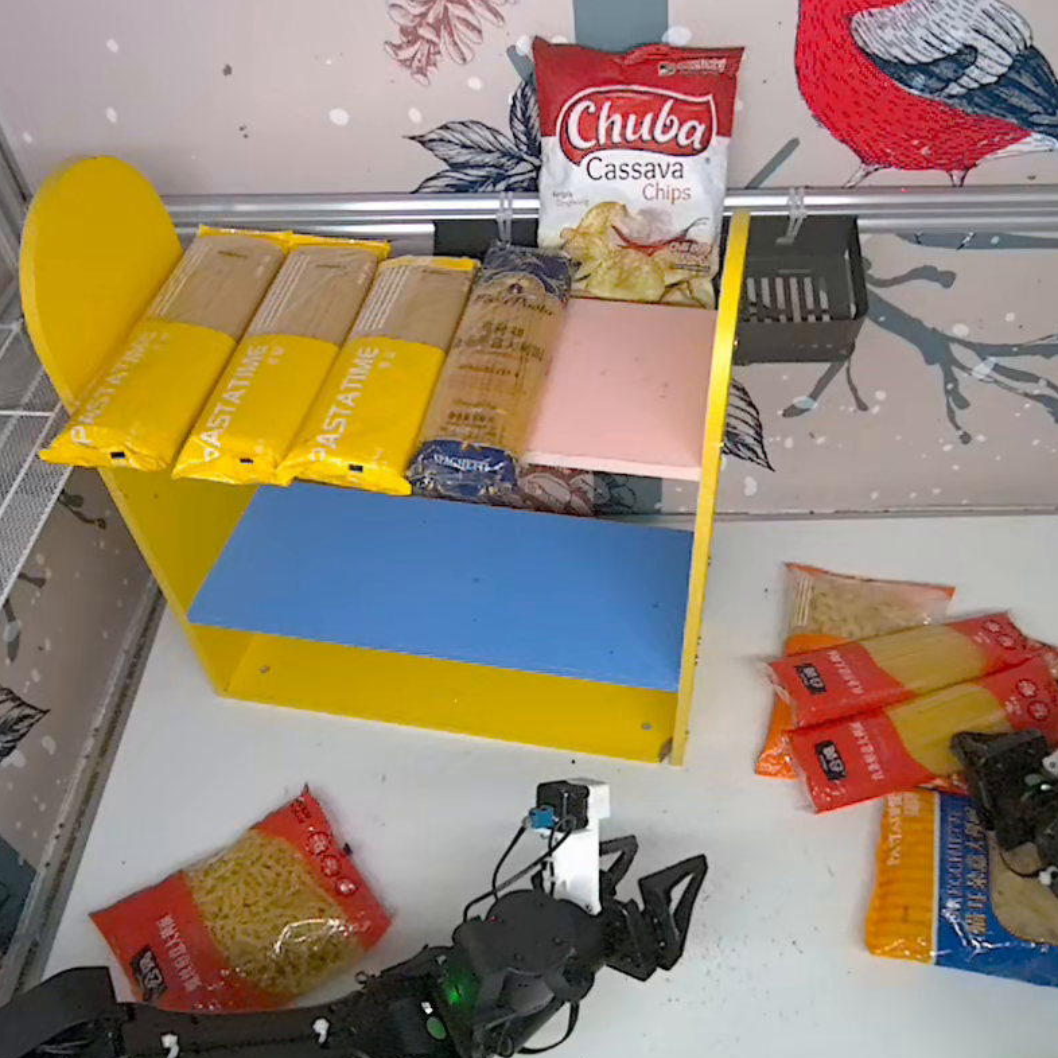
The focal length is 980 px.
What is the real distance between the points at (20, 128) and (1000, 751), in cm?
105.3
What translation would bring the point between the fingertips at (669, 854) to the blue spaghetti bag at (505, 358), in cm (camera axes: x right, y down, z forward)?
-12.8, -38.8, -3.2
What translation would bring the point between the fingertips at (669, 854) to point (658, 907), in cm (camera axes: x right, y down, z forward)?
-1.5, 1.5, -9.2
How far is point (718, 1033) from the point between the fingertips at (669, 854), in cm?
18.8
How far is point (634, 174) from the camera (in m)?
0.861
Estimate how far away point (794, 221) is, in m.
0.926
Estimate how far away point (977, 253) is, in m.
1.010
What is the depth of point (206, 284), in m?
0.827
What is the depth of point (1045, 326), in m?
1.084
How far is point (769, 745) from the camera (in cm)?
100.2
